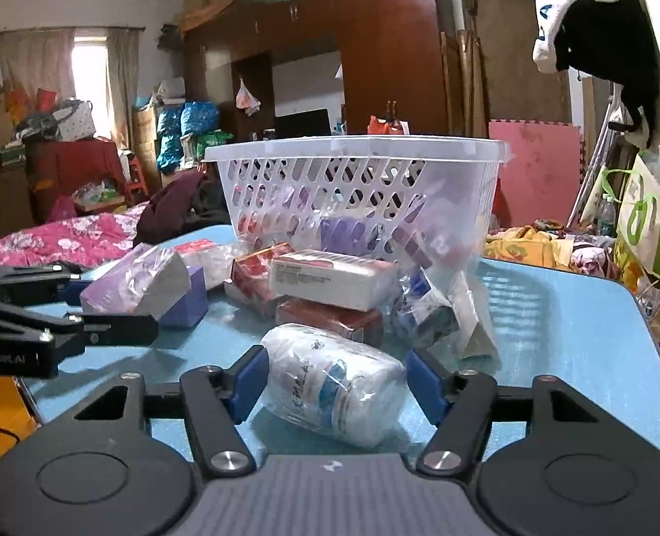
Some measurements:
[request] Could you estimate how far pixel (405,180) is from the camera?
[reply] Its depth is about 0.244m.
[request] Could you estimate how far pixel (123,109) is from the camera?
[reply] Its depth is about 3.100m.
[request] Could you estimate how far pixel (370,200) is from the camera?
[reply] Its depth is about 0.266m.
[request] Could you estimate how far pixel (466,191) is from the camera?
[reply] Its depth is about 0.234m.
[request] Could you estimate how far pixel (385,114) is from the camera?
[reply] Its depth is about 2.368m.
